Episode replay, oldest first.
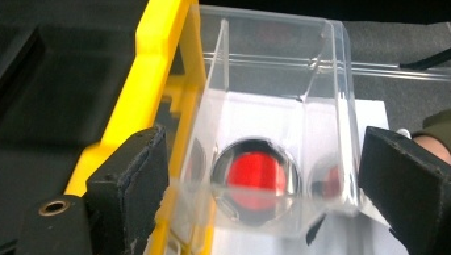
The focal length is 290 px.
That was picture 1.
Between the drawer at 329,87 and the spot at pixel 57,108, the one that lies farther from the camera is the drawer at 329,87.
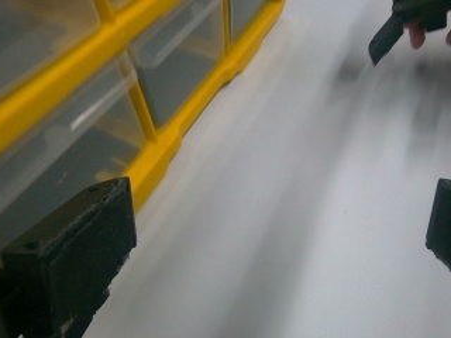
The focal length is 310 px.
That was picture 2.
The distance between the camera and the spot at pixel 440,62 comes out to thirteen inches.
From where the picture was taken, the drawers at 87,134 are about seven inches away.
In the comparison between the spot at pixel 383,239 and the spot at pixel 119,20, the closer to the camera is the spot at pixel 119,20.
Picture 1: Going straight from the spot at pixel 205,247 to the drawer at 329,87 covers eleven inches.
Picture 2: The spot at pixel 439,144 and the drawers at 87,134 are eleven inches apart.
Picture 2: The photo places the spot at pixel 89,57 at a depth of six inches.
